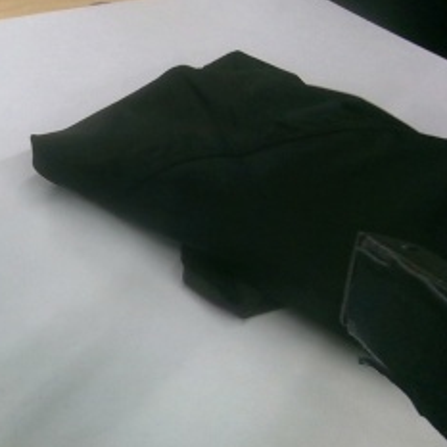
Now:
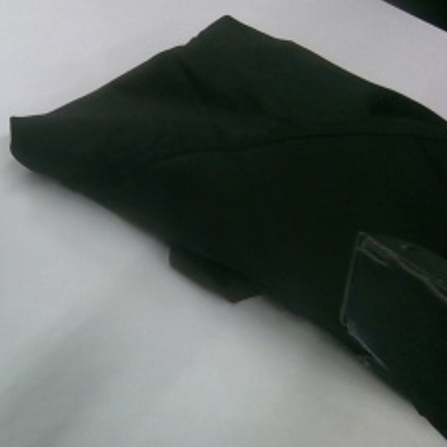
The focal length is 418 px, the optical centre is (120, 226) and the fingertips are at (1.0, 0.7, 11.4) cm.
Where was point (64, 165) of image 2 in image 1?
[83, 175]
